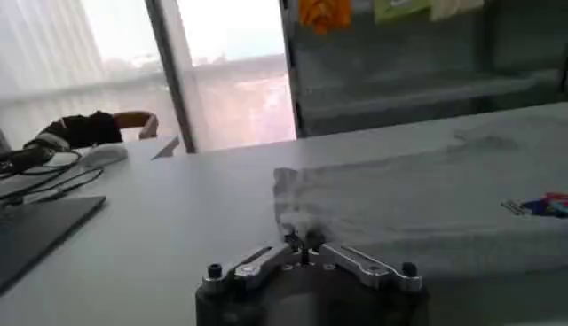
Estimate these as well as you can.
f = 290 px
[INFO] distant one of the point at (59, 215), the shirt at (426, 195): the point at (59, 215)
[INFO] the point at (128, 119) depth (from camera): 165.6 cm
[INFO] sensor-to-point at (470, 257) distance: 24.5 cm
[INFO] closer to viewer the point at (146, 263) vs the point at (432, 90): the point at (146, 263)
